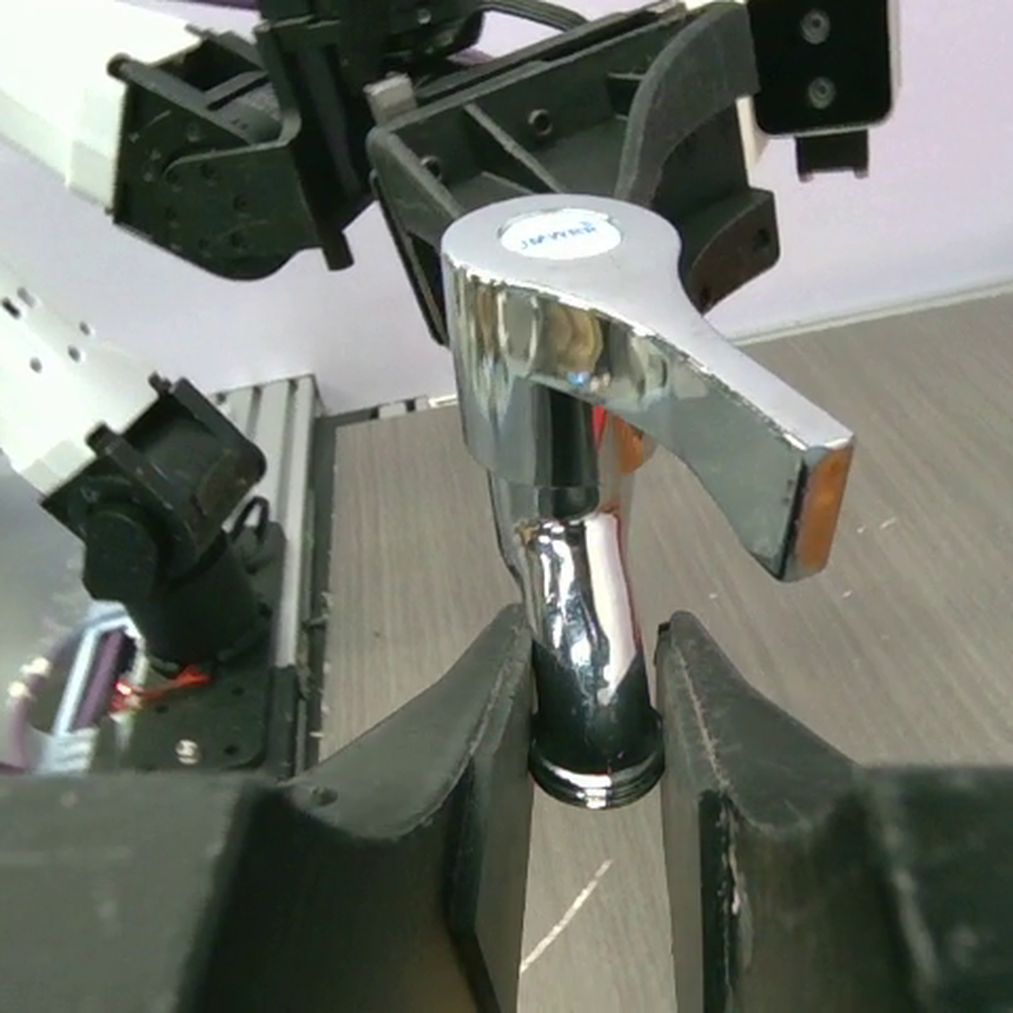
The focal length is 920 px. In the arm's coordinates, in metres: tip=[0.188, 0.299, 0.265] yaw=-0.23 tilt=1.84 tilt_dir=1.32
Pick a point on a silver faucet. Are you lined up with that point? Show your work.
Silver faucet: pixel (602, 374)
Going straight down, the gripper lands at: (595, 628)
Offset right in the image: about 0.006 m
Offset up in the image: about -0.020 m, after correcting for the viewing angle (in raw pixels, the point is above the landing spot)
Image right, in the arm's axes = (cos(yaw), sin(yaw)) = (cos(-0.23), sin(-0.23)) = (0.974, -0.228)
Image up, in the arm's axes = (-sin(yaw), cos(yaw)) = (0.228, 0.974)
Move = offset right * image right + offset up * image up = 0.006 * (0.974, -0.228) + (-0.020) * (0.228, 0.974) = (0.001, -0.021) m
Target = tip + move = (0.188, 0.299) + (0.001, -0.021) = (0.189, 0.278) m
Length of the move = sqrt(0.001^2 + (-0.021)^2) = 0.021 m
Lined up (within 0.02 m)? 0.021 >= 0.02, so no
